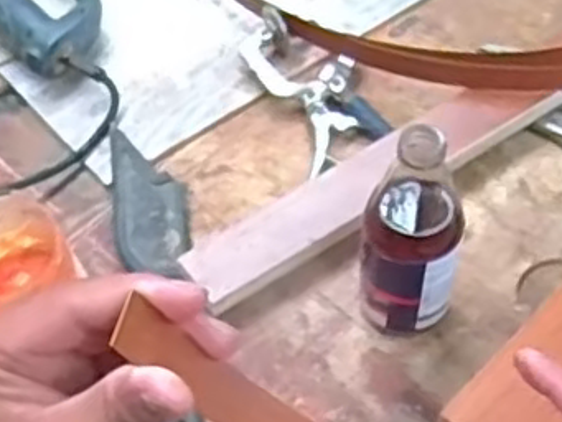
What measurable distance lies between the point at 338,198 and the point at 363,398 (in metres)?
0.147

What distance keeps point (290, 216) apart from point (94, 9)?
0.888 feet

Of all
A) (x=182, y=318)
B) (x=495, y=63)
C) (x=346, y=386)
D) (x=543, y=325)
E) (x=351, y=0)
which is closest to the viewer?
(x=182, y=318)

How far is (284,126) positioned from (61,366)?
465 millimetres

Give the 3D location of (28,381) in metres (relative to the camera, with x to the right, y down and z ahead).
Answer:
(-0.085, 0.058, 0.316)

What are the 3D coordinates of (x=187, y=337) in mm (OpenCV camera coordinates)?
(-32, 43, 317)

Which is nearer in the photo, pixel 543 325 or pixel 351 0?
pixel 543 325

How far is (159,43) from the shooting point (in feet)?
2.718

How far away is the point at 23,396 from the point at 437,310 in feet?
1.168

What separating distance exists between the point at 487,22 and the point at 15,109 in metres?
0.410

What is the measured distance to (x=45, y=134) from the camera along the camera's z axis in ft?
2.538

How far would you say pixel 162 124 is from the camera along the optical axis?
77.0cm

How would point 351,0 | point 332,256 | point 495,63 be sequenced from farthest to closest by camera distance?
point 351,0, point 495,63, point 332,256

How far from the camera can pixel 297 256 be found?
658 millimetres

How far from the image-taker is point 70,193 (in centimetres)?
73.4

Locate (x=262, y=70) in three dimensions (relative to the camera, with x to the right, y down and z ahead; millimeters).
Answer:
(-15, -115, 785)

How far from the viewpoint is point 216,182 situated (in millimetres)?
734

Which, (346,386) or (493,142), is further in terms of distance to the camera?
(493,142)

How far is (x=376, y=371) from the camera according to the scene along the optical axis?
625mm

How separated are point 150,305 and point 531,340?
1.008 feet

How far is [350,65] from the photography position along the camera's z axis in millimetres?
785

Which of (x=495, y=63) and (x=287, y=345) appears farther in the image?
(x=495, y=63)

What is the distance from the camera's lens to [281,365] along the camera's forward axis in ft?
2.073
